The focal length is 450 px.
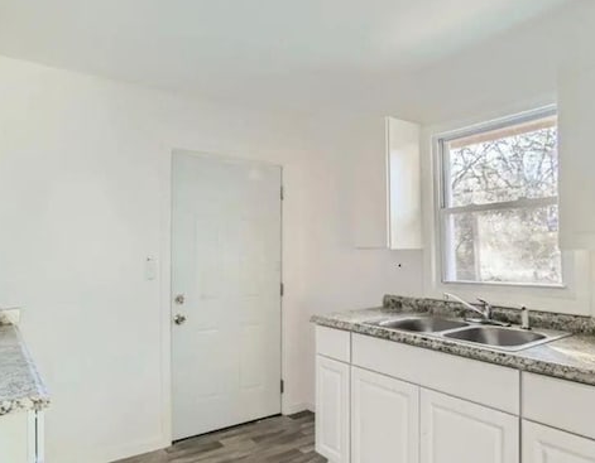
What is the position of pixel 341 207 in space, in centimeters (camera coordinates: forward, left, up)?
(342, -34, 18)

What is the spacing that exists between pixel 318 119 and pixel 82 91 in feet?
5.52

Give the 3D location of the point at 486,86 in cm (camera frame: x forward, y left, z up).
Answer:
(247, -106, 81)

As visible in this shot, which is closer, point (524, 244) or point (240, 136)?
point (524, 244)

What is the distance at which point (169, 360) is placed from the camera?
304 cm

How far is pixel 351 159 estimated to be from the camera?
2929 mm

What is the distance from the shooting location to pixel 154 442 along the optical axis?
2.95 m

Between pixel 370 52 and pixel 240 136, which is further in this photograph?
pixel 240 136

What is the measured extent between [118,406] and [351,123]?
2.46 m

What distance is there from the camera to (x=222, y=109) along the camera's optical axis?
130 inches

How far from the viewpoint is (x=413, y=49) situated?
247 centimetres

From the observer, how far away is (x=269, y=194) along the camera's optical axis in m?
3.53

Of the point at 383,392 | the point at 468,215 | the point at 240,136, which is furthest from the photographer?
the point at 240,136

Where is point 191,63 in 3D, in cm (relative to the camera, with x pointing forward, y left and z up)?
(265, 61, 97)

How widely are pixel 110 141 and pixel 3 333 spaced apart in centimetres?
126

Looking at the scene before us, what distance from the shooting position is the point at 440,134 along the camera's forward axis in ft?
9.03

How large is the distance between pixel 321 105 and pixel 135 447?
269 cm

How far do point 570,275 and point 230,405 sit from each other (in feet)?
7.96

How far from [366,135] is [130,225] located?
63.2 inches

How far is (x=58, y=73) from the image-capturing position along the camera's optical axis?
2742mm

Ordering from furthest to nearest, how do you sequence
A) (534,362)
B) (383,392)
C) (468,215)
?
1. (468,215)
2. (383,392)
3. (534,362)

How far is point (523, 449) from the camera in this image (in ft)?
5.15

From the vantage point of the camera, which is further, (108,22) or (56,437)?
(56,437)
